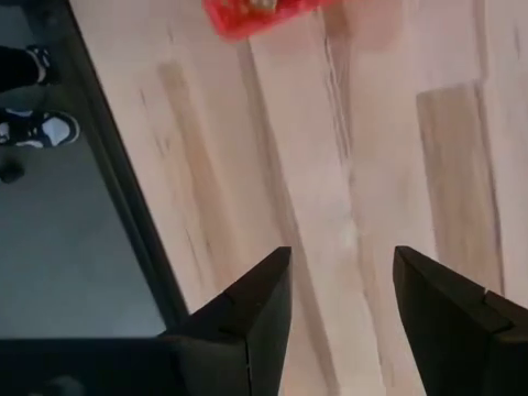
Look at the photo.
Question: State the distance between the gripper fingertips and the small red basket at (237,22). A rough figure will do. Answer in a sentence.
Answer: Distance from the claw tips to the small red basket at (237,22) is estimated at 12 cm.

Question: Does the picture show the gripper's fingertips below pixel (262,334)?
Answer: No.

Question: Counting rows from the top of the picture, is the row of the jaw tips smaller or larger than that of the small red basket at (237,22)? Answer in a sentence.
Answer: The row number is larger for the jaw tips.

